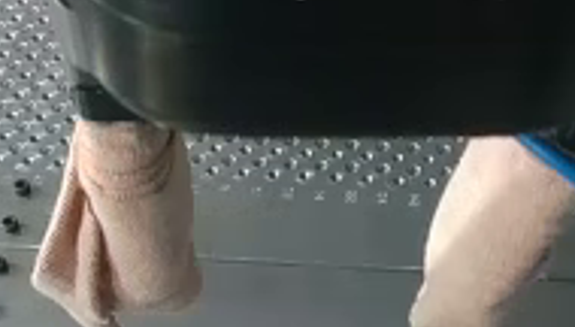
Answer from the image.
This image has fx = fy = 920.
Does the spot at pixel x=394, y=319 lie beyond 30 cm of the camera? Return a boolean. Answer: True
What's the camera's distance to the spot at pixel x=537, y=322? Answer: About 51.8 cm
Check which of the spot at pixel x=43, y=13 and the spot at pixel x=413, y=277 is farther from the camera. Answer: The spot at pixel x=43, y=13
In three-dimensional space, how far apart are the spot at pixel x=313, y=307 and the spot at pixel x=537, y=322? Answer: About 12.6 cm
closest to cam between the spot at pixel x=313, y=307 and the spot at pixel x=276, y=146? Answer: The spot at pixel x=313, y=307
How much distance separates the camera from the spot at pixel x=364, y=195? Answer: About 57.9 cm
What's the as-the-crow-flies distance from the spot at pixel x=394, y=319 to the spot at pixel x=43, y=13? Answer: About 35.9 cm
